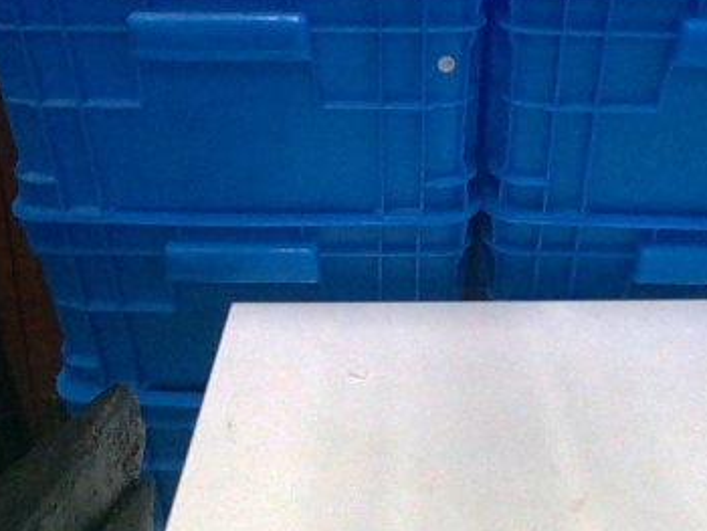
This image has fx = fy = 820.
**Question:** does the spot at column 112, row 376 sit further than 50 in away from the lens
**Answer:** no

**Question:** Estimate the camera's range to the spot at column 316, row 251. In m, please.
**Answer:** 0.549 m from the camera.

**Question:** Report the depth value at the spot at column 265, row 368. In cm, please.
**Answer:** It's about 50.1 cm away.

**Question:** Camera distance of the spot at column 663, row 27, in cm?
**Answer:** The depth is 46.2 cm.

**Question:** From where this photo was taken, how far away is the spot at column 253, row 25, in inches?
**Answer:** 18.0 in from the camera.

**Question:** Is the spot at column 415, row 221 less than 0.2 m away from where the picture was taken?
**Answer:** no

